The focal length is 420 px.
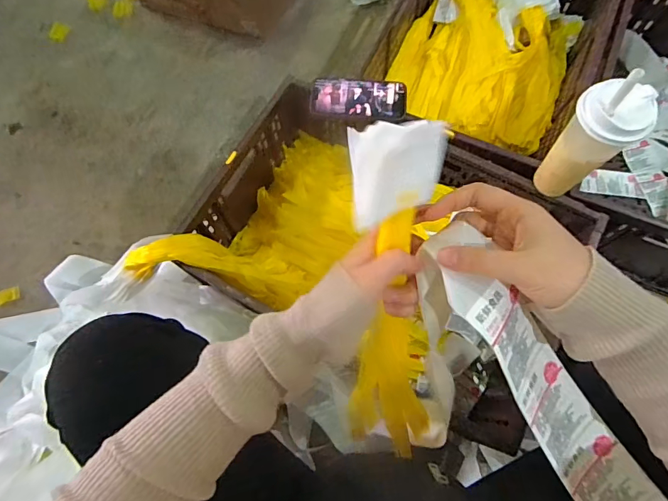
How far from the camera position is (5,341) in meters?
0.838

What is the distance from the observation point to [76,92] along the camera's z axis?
41.14 inches

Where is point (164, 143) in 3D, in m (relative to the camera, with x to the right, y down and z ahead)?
(-0.400, -0.253, 0.988)

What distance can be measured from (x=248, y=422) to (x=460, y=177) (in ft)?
1.941

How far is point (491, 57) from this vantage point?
3.164ft

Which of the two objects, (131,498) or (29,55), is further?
(29,55)

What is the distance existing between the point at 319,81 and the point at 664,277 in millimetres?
720

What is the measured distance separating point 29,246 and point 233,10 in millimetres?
723

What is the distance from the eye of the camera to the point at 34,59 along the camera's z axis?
1100 mm

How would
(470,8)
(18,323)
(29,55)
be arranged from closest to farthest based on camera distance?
1. (18,323)
2. (470,8)
3. (29,55)

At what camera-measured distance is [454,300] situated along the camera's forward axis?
28.2cm

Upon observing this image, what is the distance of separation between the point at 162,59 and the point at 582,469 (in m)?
1.179

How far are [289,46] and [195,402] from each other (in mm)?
1001

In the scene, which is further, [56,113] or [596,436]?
[56,113]

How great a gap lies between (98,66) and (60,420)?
1003 mm

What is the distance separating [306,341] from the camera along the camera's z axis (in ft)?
0.942

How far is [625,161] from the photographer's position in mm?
919

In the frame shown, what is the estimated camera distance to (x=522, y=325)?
1.019ft

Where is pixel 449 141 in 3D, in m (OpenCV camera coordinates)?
(0.196, -0.184, 0.706)

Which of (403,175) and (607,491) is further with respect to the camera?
(607,491)

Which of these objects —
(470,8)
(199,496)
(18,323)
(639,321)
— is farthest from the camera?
(470,8)

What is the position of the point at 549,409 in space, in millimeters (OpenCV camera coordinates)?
(166, 122, 323)

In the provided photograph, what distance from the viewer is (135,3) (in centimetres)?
112.6
